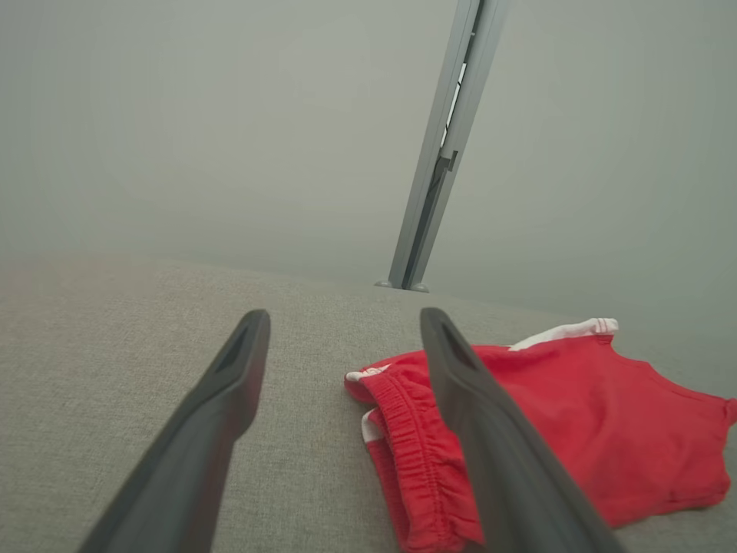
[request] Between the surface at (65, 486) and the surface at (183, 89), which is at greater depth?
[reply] The surface at (183, 89).
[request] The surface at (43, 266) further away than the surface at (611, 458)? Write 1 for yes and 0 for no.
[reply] 1
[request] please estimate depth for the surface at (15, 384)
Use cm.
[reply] 21.8 cm.
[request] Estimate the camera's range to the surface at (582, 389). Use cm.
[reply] 28.2 cm.
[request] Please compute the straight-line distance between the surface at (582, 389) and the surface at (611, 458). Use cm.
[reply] 8.2 cm.
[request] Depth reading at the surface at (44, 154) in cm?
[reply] 60.5 cm.
